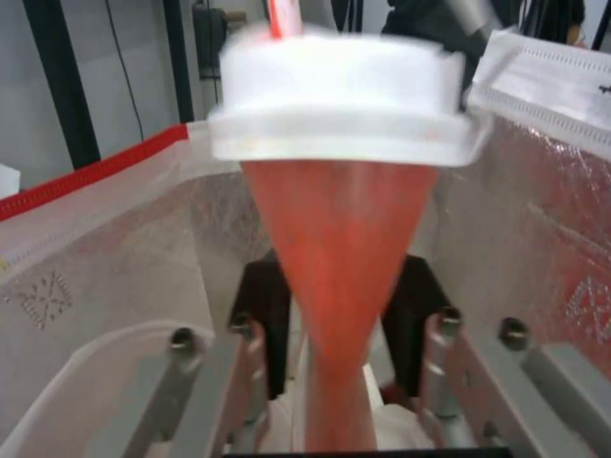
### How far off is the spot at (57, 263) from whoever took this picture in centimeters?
Roughly 18.4 cm

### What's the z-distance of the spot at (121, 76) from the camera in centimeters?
Roughly 88.1 cm

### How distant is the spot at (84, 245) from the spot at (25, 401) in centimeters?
Roughly 9.5 cm

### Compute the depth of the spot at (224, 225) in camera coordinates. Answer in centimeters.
Roughly 25.0 cm

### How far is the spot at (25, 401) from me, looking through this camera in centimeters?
Roughly 20.6 cm

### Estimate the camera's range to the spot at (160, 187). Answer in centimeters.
Roughly 21.1 cm

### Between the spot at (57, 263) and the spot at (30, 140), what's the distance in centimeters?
Roughly 64.7 cm

